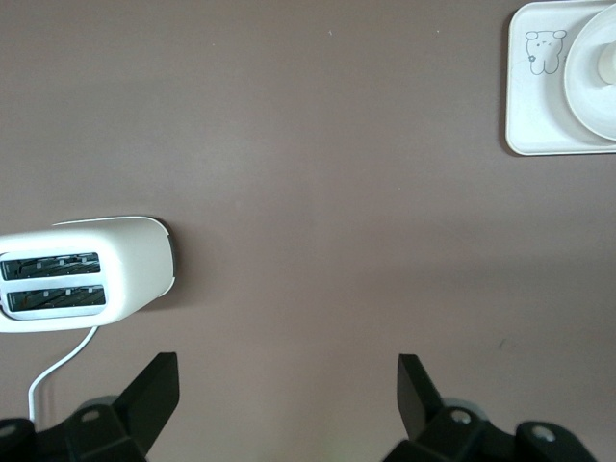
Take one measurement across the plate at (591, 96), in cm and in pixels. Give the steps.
Actual size ≈ 15.4 cm
Edges: (590, 21), (590, 129)
Apparent size = 129 − 21 = 108 px
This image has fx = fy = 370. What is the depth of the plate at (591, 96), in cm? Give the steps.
Depth = focal length × actual size ÷ apparent size = 370 × 15.4 ÷ 108 = 52.8 cm
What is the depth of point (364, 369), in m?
0.637
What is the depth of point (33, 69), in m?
0.586
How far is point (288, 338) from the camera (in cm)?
63.3
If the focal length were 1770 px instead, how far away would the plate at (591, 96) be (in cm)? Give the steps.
Depth = focal length × actual size ÷ apparent size = 1770 × 15.4 ÷ 108 = 252.4 cm
